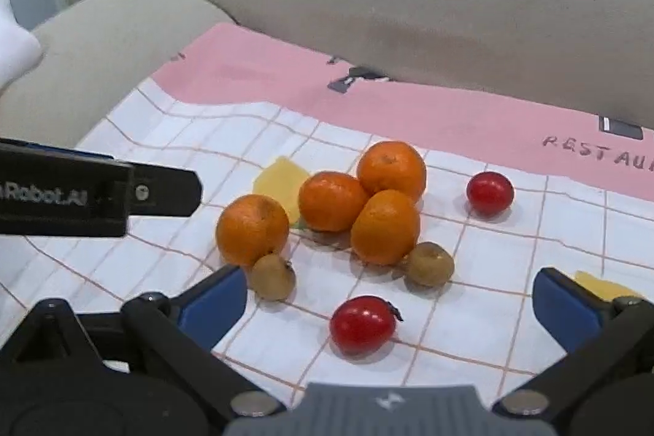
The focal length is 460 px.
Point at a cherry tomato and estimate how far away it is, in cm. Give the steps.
Pixel: (362, 323)
Opposite edges: (342, 303), (383, 344)
Size in the image = sqrt((383 - 342)^2 + (344 - 303)^2) = 58 px
Actual size: about 3.0 cm
Depth = focal length * actual size / size in the image = 460 * 3.0 / 58 = 23.8 cm
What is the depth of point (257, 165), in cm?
34.9
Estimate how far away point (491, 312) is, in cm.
24.7
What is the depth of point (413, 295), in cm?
25.8
